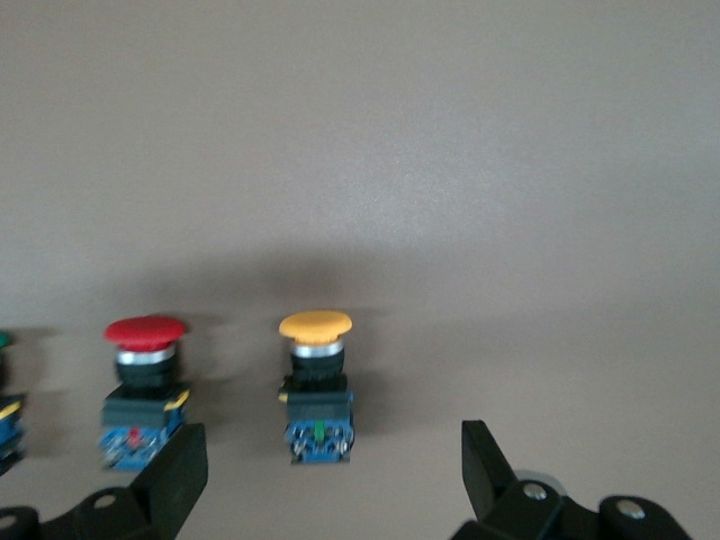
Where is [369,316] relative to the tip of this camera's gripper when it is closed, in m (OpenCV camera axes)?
(0.015, -0.033, 0.097)

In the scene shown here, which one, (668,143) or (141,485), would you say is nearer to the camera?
(141,485)

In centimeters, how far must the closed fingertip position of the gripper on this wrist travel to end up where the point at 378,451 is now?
11.7

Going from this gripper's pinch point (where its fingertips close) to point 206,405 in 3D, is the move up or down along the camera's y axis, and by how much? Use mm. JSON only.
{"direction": "down", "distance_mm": 21}

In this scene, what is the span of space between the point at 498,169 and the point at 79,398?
0.284 m

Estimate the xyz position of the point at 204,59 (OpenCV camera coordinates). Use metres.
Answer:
(-0.090, -0.120, 0.244)

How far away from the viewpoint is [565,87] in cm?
25.3

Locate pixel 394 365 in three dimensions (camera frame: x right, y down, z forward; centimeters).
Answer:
(1.9, 5.6, 26.3)

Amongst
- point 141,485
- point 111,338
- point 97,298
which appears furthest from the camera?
point 97,298

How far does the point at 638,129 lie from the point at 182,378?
30.9 cm

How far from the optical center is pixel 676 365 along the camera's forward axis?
0.269 meters

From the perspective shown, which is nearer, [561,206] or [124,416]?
[124,416]

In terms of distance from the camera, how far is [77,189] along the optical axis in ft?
0.812

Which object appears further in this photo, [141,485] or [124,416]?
[124,416]

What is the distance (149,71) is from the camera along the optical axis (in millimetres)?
243

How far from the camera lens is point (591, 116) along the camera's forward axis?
0.255 m

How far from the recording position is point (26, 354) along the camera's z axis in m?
0.254

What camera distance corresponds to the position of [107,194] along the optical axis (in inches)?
9.78

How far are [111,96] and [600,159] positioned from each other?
0.936 ft

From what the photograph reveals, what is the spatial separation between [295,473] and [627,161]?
10.84 inches

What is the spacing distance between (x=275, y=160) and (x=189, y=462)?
169 millimetres

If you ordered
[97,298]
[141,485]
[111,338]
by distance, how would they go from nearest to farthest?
[141,485]
[111,338]
[97,298]

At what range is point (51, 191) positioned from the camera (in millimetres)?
247

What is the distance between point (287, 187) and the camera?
25.2 centimetres

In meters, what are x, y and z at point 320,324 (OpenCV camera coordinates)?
(-0.023, 0.028, 0.236)

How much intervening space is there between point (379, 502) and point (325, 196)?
191 millimetres

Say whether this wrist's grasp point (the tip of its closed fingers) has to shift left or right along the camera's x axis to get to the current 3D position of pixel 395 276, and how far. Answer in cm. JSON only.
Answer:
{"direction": "right", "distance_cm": 3.0}
